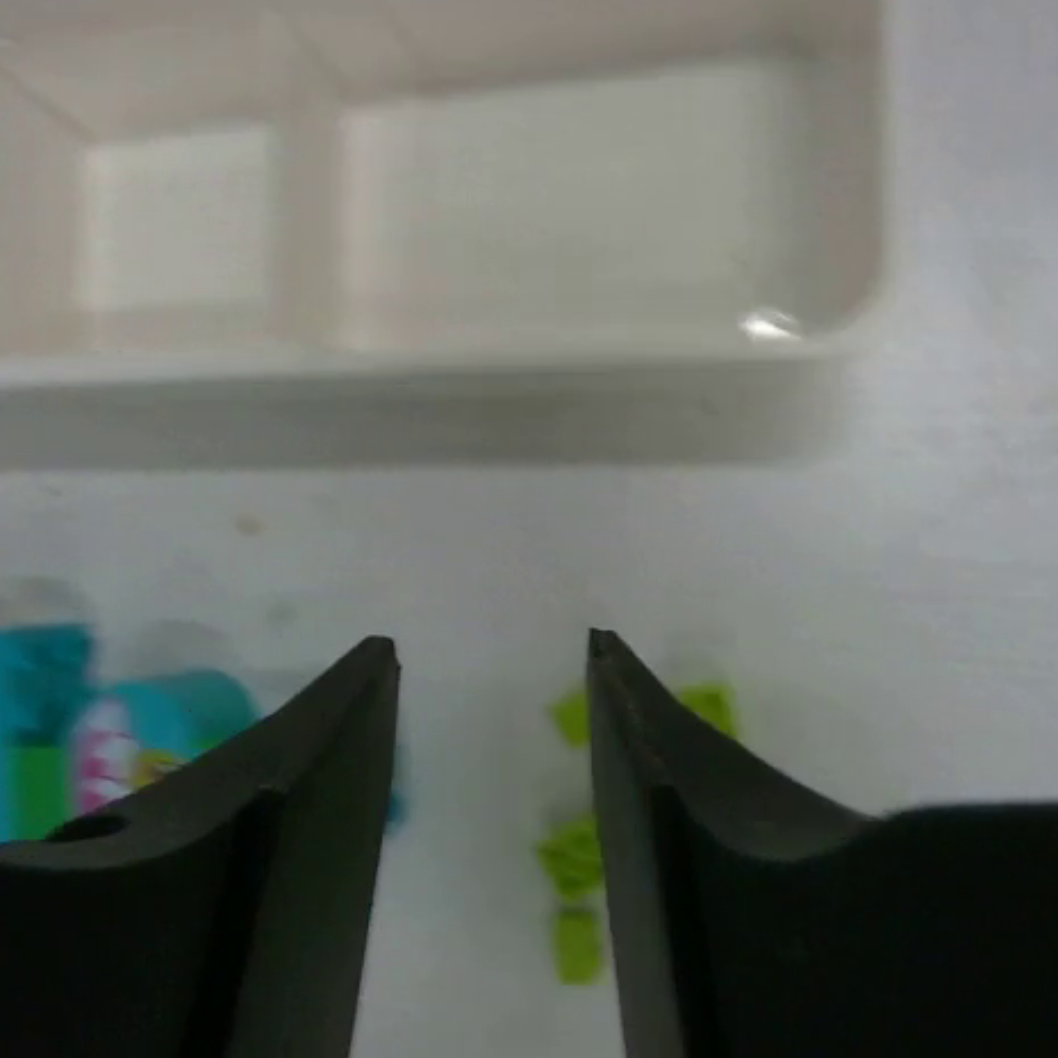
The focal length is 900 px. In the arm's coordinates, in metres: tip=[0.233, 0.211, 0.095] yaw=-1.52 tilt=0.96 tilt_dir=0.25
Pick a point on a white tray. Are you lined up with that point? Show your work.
White tray: pixel (299, 178)
Where the gripper would land if lowered vertically: (588, 632)
Gap right in the image ≈ -0.070 m
Gap up in the image ≈ 0.117 m
Image right, in the arm's axes = (cos(yaw), sin(yaw)) = (cos(-1.52), sin(-1.52)) = (0.051, -0.999)
Image up, in the arm's axes = (-sin(yaw), cos(yaw)) = (0.999, 0.051)
Move = gap right · image right + gap up · image up = -0.070 · (0.051, -0.999) + 0.117 · (0.999, 0.051) = (0.113, 0.076) m
Goal = tip + move = (0.233, 0.211) + (0.113, 0.076) = (0.346, 0.287) m
Distance to move = √(0.113² + 0.076²) = 0.136 m
Lined up (within 0.02 m)? 0.136 ≥ 0.02, so no
